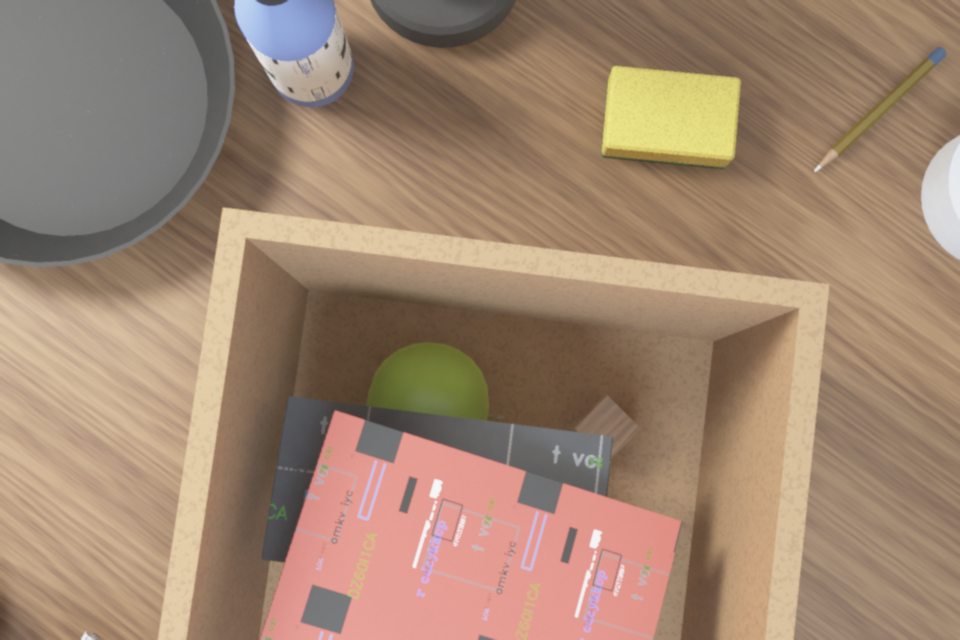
1. Can you tell how far the sponge @ <670, 117> is from the camera? Report lengths in cm. No need to be exact. Format: JSON
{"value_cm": 79}
2. I want to know how far point <357, 249> is from the camera. Report lengths in cm. No need to be exact. Format: JSON
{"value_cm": 59}
3. Give the depth of the pencil @ <883, 106> relative to the camera. Report lengths in cm. No need to be exact. Format: JSON
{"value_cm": 81}
4. In this picture, how far from the camera is the block @ <608, 423>? Report lengths in cm. No need to be exact. Format: JSON
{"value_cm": 77}
5. I'm wondering how far the pencil @ <883, 106> is from the sponge @ <670, 117>. Report lengths in cm. No need to be exact. Format: JSON
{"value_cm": 15}
6. In terms of distance to the camera, which is greater: point <571, 493> or point <663, 630>? Format: JSON
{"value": "point <663, 630>"}
7. Range to point <637, 500>? Report lengths in cm. No need to be exact. Format: JSON
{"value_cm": 79}
